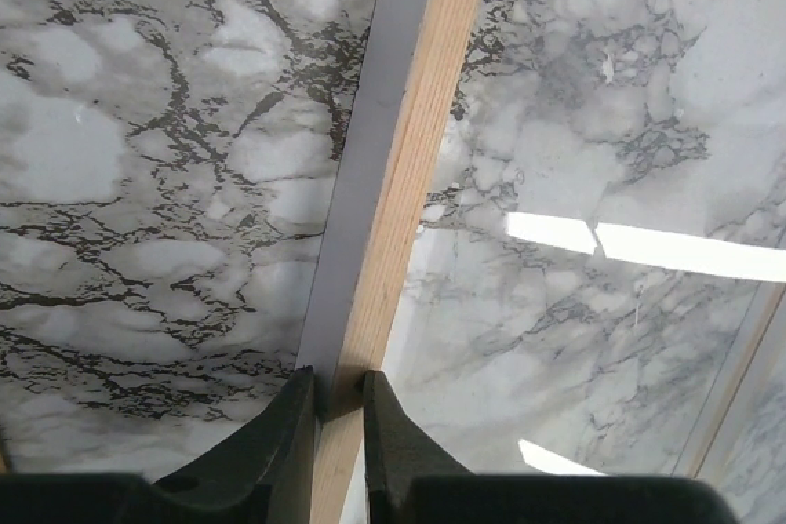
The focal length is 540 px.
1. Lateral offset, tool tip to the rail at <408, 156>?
Something like 18 millimetres to the right.
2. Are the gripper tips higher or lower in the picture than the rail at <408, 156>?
The gripper tips are lower in the picture.
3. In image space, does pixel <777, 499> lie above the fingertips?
No.
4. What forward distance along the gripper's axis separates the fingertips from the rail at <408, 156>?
32 millimetres ahead.
